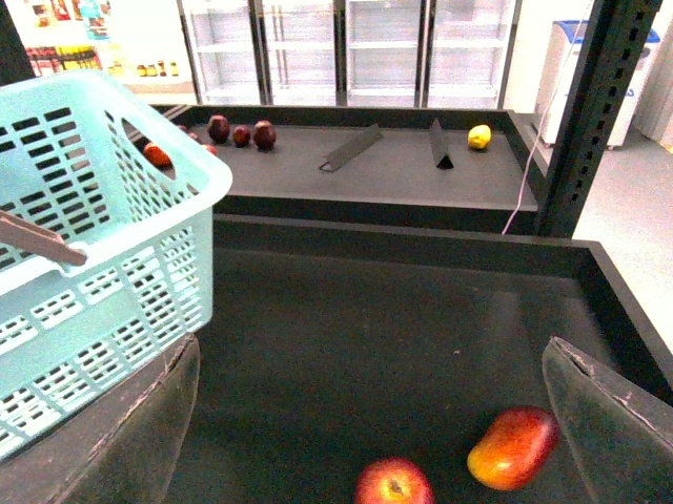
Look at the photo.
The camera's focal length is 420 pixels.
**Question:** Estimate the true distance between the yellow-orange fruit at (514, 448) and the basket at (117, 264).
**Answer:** approx. 417 mm

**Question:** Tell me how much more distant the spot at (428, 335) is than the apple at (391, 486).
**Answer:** approx. 252 mm

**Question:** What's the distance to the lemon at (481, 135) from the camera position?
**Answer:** approx. 1277 mm

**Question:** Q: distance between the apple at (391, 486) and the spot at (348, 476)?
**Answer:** approx. 82 mm

